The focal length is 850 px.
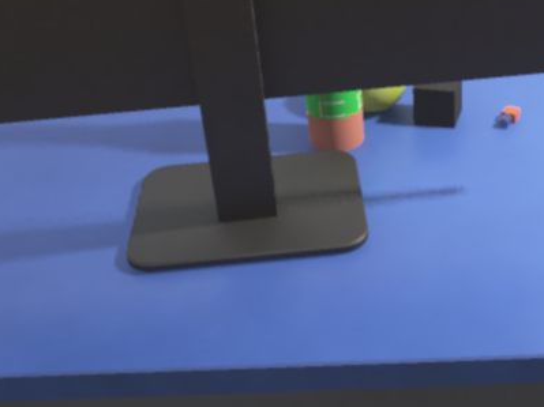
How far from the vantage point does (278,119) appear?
0.986 metres

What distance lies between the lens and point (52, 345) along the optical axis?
709 mm

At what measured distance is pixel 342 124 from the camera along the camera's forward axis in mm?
892

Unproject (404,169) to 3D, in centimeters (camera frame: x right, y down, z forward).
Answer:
(13.5, -3.5, 86.7)

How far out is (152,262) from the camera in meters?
0.768

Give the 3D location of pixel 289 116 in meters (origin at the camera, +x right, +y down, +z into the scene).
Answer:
(0.020, -0.102, 0.989)

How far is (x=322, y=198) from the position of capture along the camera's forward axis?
82.2cm

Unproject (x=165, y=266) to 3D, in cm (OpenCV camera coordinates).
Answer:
(-9.3, 5.4, 76.7)

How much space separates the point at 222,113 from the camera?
744mm

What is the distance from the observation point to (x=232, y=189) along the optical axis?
788 mm

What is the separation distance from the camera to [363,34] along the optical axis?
731 millimetres

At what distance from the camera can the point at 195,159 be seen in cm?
92.8

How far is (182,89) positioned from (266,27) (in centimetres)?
9.5
